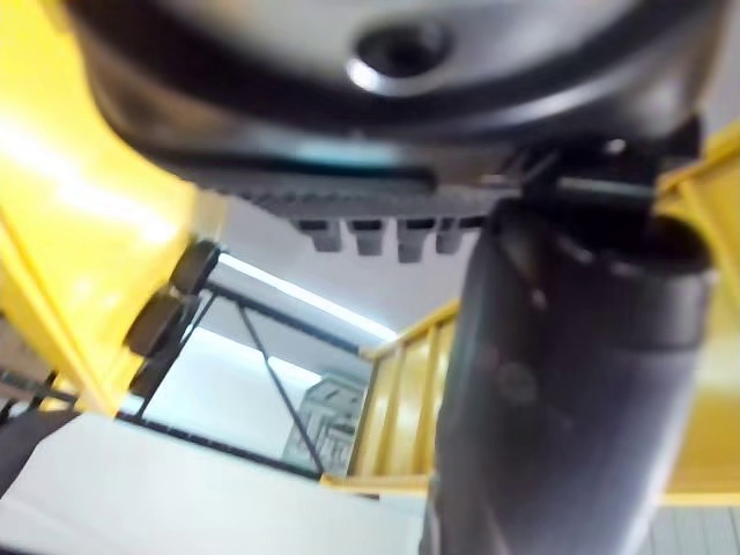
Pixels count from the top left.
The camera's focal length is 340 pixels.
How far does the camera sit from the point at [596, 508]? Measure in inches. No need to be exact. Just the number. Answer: 2
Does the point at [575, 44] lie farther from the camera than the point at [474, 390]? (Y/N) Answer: N
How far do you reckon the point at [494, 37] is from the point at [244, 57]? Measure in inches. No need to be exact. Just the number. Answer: 1
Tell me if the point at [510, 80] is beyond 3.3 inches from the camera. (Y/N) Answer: N
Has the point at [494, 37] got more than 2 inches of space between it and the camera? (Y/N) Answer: N
